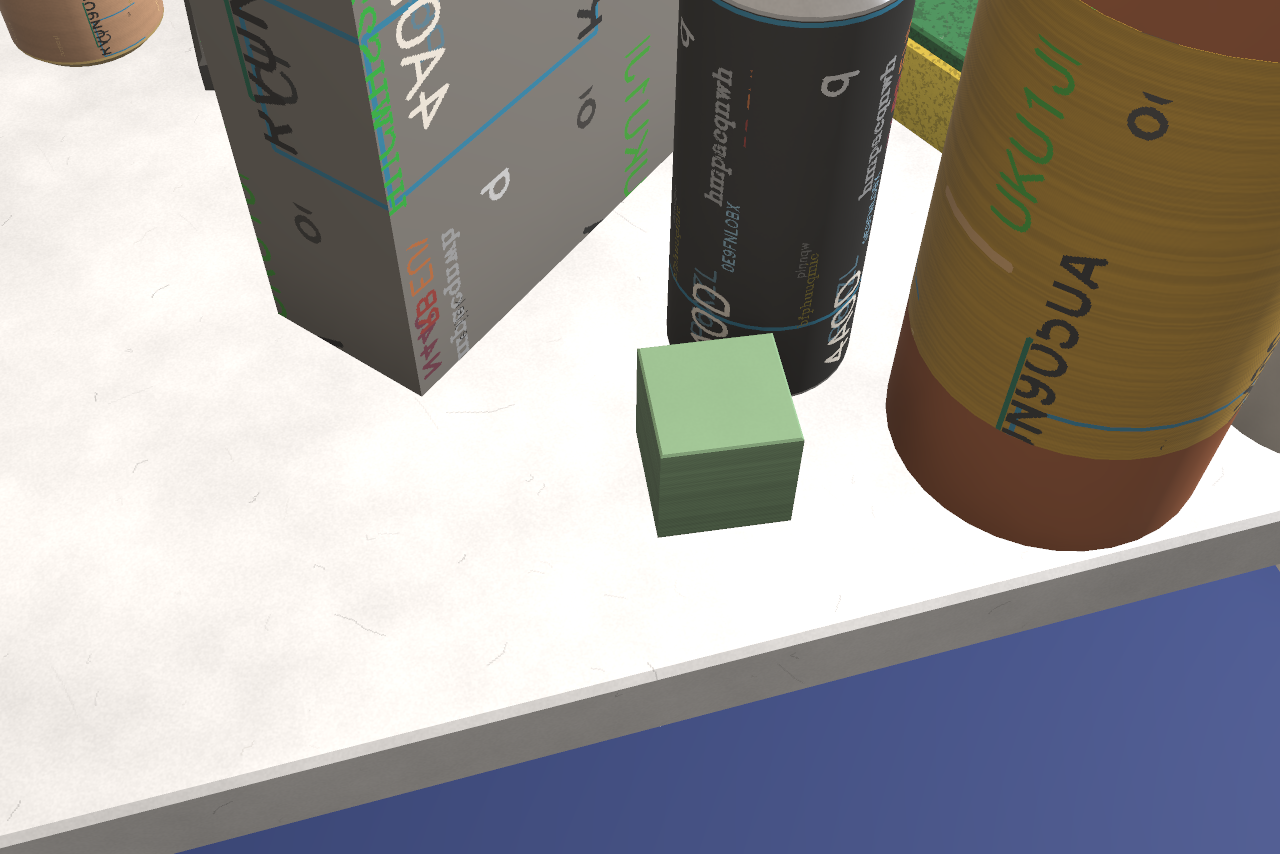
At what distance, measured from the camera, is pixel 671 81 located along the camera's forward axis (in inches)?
17.00

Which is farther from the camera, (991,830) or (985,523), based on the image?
(991,830)

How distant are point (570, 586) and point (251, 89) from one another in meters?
0.145

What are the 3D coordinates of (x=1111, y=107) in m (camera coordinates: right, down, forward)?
(0.088, -0.060, 0.259)

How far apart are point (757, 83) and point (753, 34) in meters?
0.012

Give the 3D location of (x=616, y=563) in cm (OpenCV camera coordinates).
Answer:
(-0.6, 3.5, 35.9)

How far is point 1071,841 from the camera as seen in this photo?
0.962 metres

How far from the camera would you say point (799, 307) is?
1.177ft

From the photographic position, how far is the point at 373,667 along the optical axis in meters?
0.339

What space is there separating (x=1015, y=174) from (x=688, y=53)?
8.0cm

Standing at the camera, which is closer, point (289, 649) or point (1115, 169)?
point (1115, 169)

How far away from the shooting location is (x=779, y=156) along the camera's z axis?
31.8 cm

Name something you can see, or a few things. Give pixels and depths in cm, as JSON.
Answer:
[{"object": "cube", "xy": [717, 434], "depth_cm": 34.0}]

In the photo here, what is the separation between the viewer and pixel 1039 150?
0.910ft

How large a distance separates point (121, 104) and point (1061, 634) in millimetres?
820

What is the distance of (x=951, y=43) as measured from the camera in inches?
16.97

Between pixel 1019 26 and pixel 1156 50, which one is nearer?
pixel 1156 50

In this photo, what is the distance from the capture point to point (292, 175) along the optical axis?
35.1cm
